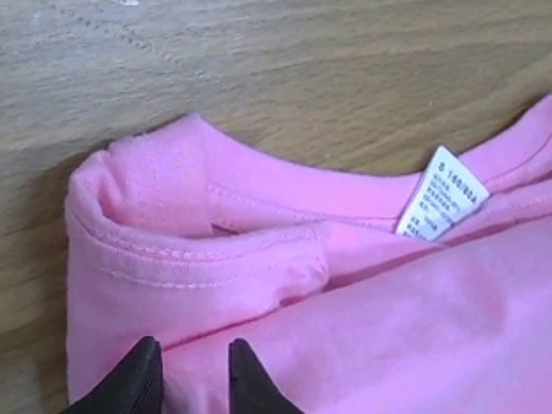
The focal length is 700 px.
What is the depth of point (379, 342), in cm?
18.6
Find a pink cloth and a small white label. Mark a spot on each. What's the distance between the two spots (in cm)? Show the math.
Pink cloth: pixel (476, 351), depth ≈ 19.8 cm
Small white label: pixel (450, 191), depth ≈ 23.3 cm
Difference across the image ≈ 5.0 cm
Depth difference = 23.3 − 19.8 = 3.5 cm
Straight-line distance = √(difference across the image² + depth difference²) = √(5.0² + 3.5²) = 6.1 cm
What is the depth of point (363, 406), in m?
0.180
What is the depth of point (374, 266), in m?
0.216
